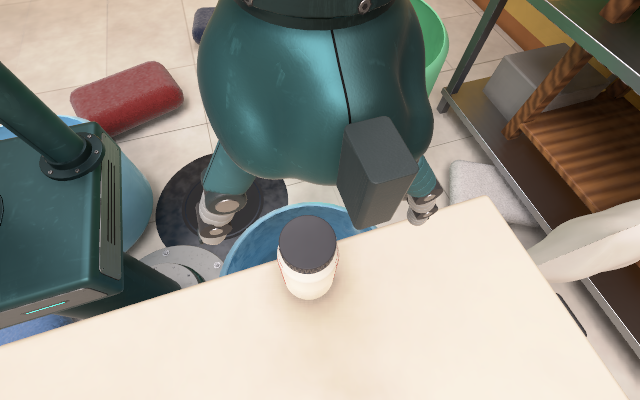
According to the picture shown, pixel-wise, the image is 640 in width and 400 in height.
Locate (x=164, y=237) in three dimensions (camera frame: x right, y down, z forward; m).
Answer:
(-0.660, 0.159, 1.241)

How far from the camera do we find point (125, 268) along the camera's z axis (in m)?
0.685

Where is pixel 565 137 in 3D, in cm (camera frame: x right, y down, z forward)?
(103.5, -26.4, 123.3)

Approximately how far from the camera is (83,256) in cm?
38.2

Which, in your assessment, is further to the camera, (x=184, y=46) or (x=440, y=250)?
(x=184, y=46)

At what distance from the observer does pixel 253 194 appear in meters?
1.352

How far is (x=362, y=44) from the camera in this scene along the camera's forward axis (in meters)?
0.083

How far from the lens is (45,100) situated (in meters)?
1.602

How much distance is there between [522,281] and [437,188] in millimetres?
293

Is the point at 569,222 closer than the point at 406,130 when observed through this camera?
No

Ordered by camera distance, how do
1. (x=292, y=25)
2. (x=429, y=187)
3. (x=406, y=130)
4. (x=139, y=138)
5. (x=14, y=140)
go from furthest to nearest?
(x=139, y=138), (x=14, y=140), (x=429, y=187), (x=406, y=130), (x=292, y=25)

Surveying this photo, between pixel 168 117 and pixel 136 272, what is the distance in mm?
1099

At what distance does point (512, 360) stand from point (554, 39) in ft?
7.026

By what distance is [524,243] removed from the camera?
126.8cm

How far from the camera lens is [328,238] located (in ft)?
0.844

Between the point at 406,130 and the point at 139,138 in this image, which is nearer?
the point at 406,130

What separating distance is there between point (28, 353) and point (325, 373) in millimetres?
319

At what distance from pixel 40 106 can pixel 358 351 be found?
49.2 cm

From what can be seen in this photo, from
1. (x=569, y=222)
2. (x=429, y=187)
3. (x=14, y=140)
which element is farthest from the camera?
(x=569, y=222)

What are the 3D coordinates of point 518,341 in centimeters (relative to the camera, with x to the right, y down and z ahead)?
(22.5, 16.0, 33.1)

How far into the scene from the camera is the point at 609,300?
3.363ft

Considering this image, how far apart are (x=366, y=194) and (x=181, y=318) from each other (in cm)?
33.6

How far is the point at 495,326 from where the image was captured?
0.338 metres
